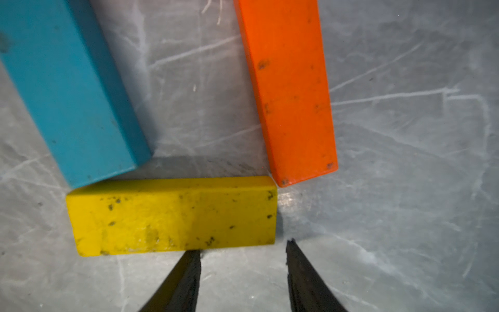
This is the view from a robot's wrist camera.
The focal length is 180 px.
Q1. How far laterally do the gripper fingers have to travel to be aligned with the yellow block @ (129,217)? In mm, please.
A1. I'd say 51 mm left.

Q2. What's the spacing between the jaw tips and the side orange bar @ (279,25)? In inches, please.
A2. Something like 4.0 in.

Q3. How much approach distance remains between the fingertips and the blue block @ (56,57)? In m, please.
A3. Close to 0.007 m.

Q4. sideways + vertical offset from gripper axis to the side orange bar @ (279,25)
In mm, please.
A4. The gripper should go 13 mm right and 99 mm up.

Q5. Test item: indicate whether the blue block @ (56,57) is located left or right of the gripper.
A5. From what I can see, left.

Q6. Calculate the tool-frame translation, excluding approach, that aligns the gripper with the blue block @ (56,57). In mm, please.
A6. The alignment correction needed for the blue block @ (56,57) in the end effector's frame is 68 mm left and 88 mm up.

